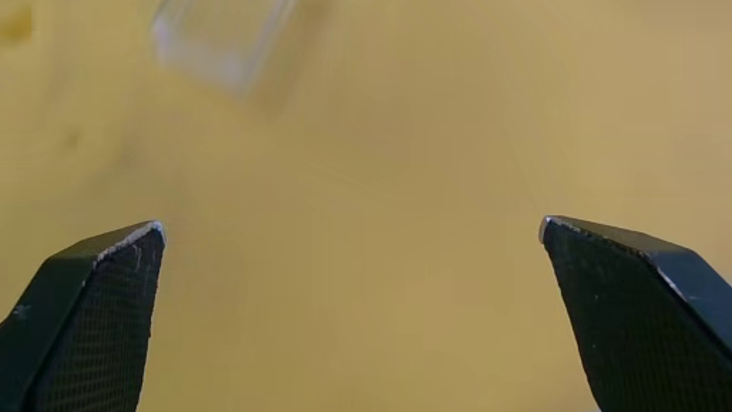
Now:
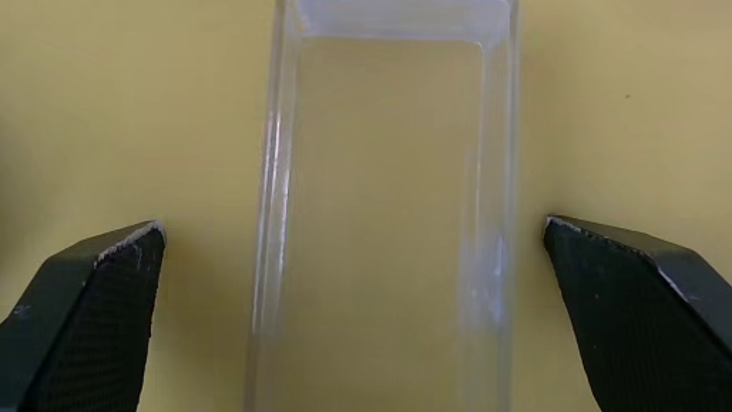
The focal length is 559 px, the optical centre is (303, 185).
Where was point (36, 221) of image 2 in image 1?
out of view
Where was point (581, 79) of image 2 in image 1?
out of view
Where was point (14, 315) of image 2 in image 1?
on the gripper
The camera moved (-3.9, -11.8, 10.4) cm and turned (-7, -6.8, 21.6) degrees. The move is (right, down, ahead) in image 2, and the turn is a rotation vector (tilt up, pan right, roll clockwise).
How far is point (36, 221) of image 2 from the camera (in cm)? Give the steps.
Same point in image 1: out of view, so can't triangulate
Estimated depth: about 10.5 cm
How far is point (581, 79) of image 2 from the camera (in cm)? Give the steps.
Same point in image 1: out of view, so can't triangulate
Estimated depth: about 10.4 cm
